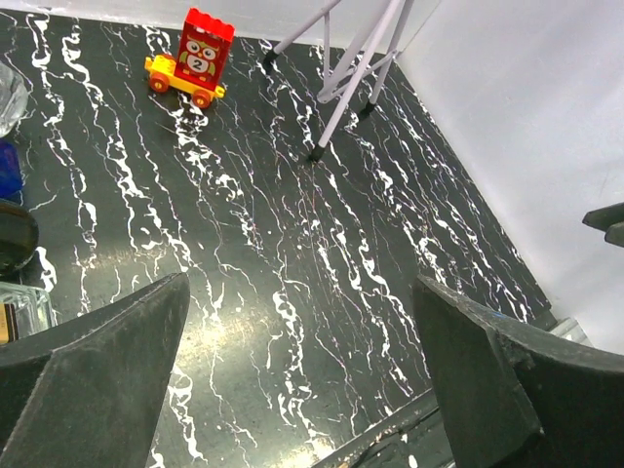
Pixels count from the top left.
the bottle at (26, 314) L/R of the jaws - left
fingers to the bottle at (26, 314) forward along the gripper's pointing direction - 0.075m
